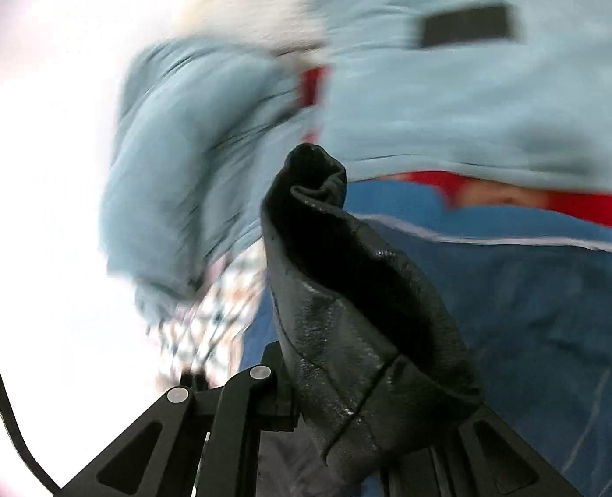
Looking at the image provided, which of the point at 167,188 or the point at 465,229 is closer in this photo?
the point at 465,229

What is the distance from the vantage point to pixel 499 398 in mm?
119

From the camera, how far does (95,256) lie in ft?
3.427

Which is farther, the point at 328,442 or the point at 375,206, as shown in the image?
the point at 375,206

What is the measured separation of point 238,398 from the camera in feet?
0.225

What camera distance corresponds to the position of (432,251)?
0.202m

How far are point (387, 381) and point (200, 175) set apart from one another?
0.652 m

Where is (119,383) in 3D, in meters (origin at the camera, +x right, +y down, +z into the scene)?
(-1.069, 0.759, 1.124)

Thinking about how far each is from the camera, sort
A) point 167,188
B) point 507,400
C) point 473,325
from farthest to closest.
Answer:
point 167,188, point 473,325, point 507,400

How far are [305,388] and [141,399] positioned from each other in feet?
5.626

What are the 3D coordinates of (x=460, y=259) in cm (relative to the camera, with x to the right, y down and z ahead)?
(11.5, 0.8, 17.8)

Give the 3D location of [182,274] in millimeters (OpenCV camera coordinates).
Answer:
(-356, 73, 717)

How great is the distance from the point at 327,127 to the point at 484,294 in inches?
12.33

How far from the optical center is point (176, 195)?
0.598 metres

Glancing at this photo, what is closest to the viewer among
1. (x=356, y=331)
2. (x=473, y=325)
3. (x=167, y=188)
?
(x=356, y=331)

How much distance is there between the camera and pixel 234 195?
62.6 cm

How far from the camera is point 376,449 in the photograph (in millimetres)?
50

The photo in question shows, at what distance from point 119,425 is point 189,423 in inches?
73.12

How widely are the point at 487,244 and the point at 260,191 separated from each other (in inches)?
20.08

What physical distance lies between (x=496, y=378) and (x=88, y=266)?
1509mm

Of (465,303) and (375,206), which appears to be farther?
(375,206)

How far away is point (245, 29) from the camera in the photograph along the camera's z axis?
53.2cm

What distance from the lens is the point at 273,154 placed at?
592mm
